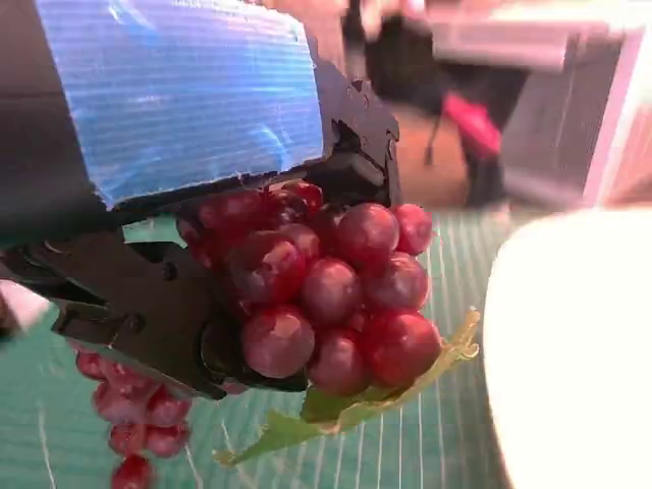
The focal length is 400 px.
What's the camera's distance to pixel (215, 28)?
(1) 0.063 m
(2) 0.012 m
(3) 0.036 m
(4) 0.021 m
(1) 0.063 m
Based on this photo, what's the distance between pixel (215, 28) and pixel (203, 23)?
0.002 m
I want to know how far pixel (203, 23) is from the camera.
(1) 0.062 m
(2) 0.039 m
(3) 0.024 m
(1) 0.062 m
